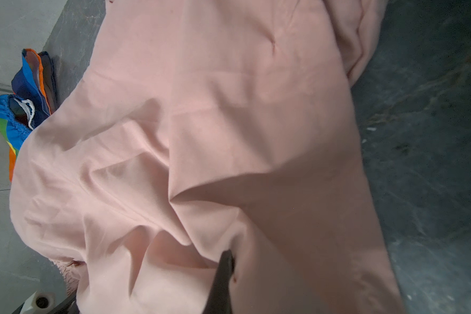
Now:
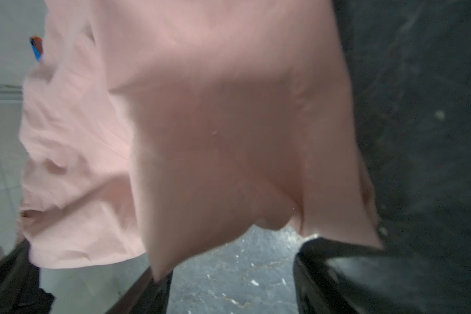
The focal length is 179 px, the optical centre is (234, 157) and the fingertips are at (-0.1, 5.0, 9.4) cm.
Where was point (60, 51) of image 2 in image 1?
[85, 120]
